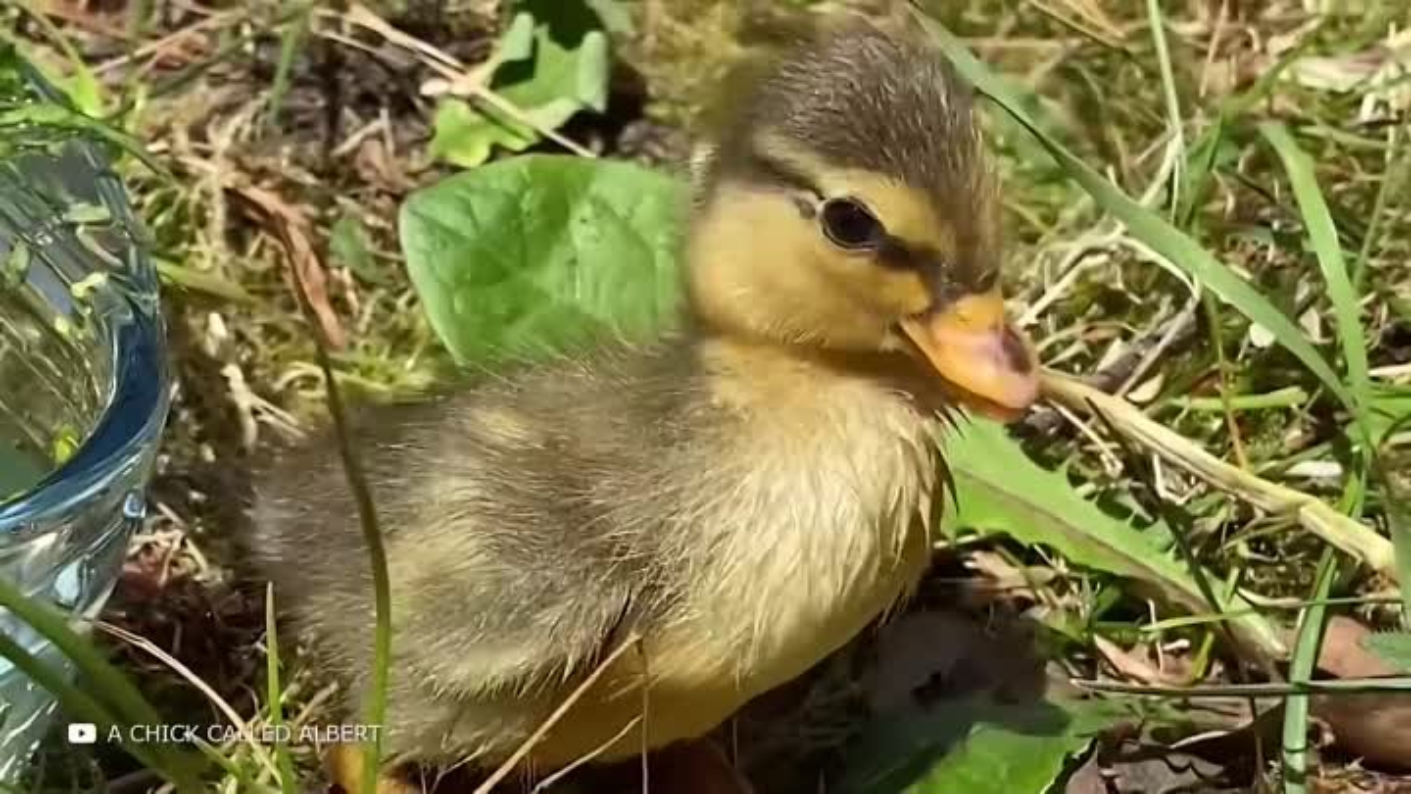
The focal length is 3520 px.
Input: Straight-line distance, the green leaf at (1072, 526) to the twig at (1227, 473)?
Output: 23 mm
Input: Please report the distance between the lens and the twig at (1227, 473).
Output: 481 mm
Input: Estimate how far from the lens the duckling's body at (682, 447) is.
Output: 414 mm
